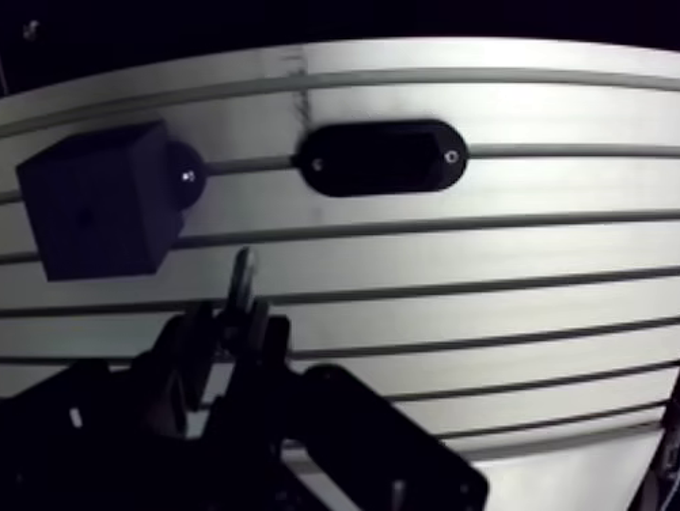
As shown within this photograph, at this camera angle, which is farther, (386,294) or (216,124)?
(386,294)

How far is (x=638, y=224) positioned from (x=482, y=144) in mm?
142

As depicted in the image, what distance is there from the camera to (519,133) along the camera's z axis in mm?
316

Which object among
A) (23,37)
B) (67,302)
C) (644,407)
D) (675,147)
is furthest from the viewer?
(23,37)

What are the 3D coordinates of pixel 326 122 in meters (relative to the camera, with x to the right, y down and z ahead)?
(-0.008, -0.082, 0.315)

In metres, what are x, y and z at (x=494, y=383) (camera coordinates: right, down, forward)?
(0.128, 0.105, 0.407)

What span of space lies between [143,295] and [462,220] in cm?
23.6

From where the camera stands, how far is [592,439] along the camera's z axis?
0.437 meters

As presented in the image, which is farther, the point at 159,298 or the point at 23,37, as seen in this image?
the point at 23,37

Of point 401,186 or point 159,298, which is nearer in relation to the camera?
point 401,186

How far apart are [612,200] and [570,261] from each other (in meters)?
0.056

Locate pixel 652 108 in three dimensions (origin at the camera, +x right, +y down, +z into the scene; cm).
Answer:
(21.9, -10.4, 30.6)

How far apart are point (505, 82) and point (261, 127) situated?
15.6cm

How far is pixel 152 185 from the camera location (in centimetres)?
28.2

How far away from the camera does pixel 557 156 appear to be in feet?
1.066

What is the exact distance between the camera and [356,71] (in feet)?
0.987

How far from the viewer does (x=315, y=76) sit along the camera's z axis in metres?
0.308

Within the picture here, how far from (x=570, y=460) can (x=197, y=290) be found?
376 millimetres

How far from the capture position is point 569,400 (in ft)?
1.375

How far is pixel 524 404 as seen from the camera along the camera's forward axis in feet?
1.374

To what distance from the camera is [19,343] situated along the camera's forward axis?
1.270ft

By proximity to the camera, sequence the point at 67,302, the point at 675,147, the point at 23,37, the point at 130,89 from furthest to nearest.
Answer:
1. the point at 23,37
2. the point at 67,302
3. the point at 675,147
4. the point at 130,89

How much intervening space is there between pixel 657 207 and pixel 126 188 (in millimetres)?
361
